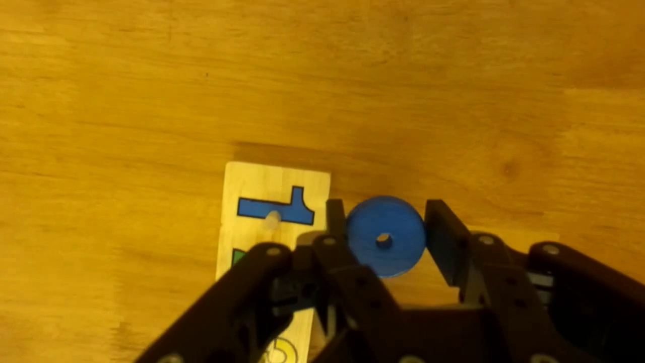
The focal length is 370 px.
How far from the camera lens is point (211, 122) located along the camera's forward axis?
19.4cm

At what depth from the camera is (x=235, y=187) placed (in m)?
0.194

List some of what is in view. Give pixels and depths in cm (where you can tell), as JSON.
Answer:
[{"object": "wooden stand", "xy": [247, 229], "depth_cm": 19.7}, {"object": "table", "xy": [150, 150], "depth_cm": 19.8}, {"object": "blue ring", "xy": [386, 213]}]

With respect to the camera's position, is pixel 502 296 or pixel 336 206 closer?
pixel 502 296

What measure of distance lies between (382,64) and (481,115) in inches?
2.27

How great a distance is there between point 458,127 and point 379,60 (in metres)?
0.054

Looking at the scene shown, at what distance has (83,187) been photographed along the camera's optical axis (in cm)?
20.2

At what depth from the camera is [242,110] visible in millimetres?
193

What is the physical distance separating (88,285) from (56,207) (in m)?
0.047

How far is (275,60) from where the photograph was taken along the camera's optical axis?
0.189 m

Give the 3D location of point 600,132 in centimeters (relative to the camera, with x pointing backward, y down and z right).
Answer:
(-19.1, -2.6, 14.3)

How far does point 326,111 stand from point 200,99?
0.066 m

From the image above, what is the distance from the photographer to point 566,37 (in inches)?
7.24

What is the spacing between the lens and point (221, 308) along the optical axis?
9.1 centimetres

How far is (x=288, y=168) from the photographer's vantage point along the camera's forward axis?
0.633 ft

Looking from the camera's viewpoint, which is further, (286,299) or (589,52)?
(589,52)

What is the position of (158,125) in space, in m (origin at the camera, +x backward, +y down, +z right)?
(-0.195, -0.031, -0.087)
